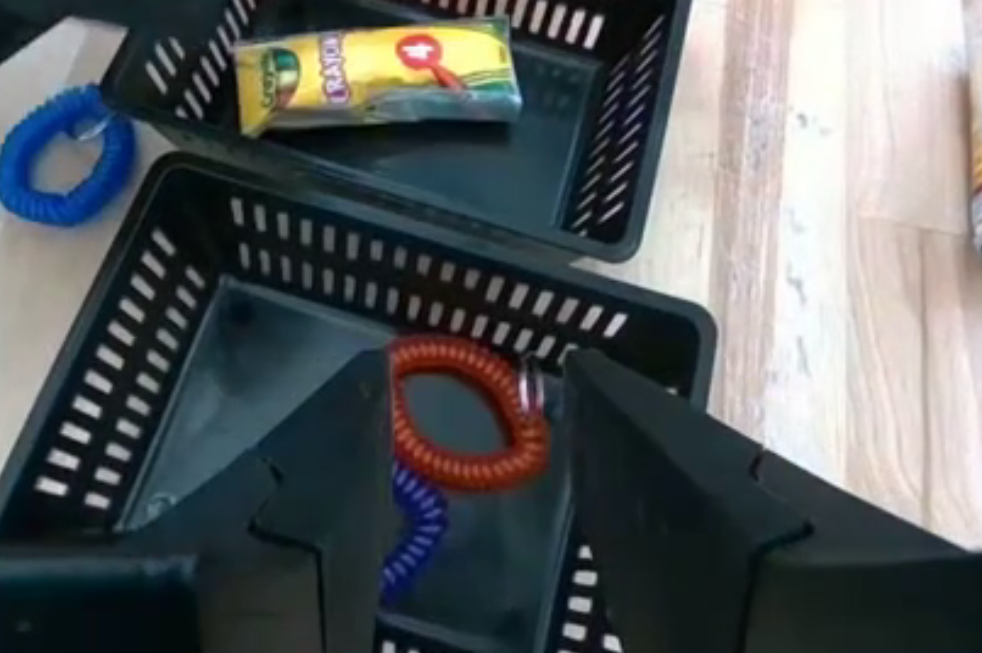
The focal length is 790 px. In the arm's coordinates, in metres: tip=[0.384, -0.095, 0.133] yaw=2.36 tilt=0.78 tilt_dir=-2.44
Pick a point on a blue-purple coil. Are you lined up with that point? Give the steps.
Blue-purple coil: pixel (413, 522)
Spot straight below the gripper: (397, 493)
Gap right in the picture ≈ 0.004 m
Gap up in the picture ≈ -0.009 m
Picture right, in the arm's axes = (cos(yaw), sin(yaw)) = (cos(2.36), sin(2.36)) = (-0.710, 0.704)
Picture up, in the arm's axes = (-sin(yaw), cos(yaw)) = (-0.704, -0.710)
Move = gap right × picture right + gap up × picture up = 0.004 × (-0.710, 0.704) + (-0.009) × (-0.704, -0.710) = (0.003, 0.009) m
Goal = tip + move = (0.384, -0.095) + (0.003, 0.009) = (0.387, -0.086) m
Distance to move = √(0.003² + 0.009²) = 0.009 m
Lined up (within 0.02 m)? 0.009 < 0.02, so yes
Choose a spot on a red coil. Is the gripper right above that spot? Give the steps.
Red coil: pixel (466, 412)
Spot straight below the gripper: (397, 493)
Gap right in the picture ≈ 0.020 m
Gap up in the picture ≈ 0.023 m
Picture right, in the arm's axes = (cos(yaw), sin(yaw)) = (cos(2.36), sin(2.36)) = (-0.710, 0.704)
Picture up, in the arm's axes = (-sin(yaw), cos(yaw)) = (-0.704, -0.710)
Move = gap right × picture right + gap up × picture up = 0.020 × (-0.710, 0.704) + 0.023 × (-0.704, -0.710) = (-0.030, -0.002) m
Goal = tip + move = (0.384, -0.095) + (-0.030, -0.002) = (0.354, -0.097) m
Distance to move = √((-0.030)² + (-0.002)²) = 0.030 m
Lined up (within 0.02 m)? 0.030 ≥ 0.02, so no
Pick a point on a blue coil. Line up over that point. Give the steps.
Blue coil: pixel (67, 159)
Spot straight below the gripper: (397, 493)
Gap right in the picture ≈ -0.115 m
Gap up in the picture ≈ 0.109 m
Picture right, in the arm's axes = (cos(yaw), sin(yaw)) = (cos(2.36), sin(2.36)) = (-0.710, 0.704)
Picture up, in the arm's axes = (-sin(yaw), cos(yaw)) = (-0.704, -0.710)
Move = gap right × picture right + gap up × picture up = -0.115 × (-0.710, 0.704) + 0.109 × (-0.704, -0.710) = (0.005, -0.158) m
Goal = tip + move = (0.384, -0.095) + (0.005, -0.158) = (0.389, -0.253) m
Distance to move = √(0.005² + (-0.158)²) = 0.158 m
Lined up before moving (within 0.02 m)? 0.158 ≥ 0.02, so no
